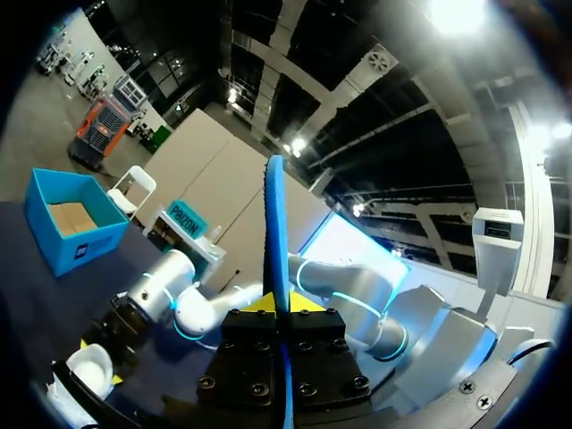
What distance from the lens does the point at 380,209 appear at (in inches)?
275.47

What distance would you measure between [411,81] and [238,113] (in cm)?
708.3

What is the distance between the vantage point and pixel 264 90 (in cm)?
579.6

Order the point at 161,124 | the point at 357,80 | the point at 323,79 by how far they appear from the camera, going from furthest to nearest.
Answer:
the point at 161,124, the point at 323,79, the point at 357,80

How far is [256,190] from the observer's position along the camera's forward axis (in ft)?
7.175

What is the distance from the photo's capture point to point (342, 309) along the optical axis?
1.070 ft

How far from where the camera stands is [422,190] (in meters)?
4.962

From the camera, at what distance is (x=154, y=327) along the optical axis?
0.410 m

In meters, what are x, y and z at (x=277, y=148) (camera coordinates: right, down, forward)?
(-0.294, -3.042, 7.790)

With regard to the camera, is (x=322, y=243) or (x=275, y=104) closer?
(x=322, y=243)

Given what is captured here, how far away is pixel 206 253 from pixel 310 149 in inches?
257.84

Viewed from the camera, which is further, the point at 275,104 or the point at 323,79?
the point at 275,104

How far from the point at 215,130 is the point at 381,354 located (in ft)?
8.706

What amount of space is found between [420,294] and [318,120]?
6.374 m

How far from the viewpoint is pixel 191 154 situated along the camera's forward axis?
6.978 feet

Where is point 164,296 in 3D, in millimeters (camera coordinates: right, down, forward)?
(-263, 169, 327)

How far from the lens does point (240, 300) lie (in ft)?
1.711

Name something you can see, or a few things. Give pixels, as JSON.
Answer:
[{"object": "insole", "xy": [274, 231]}]
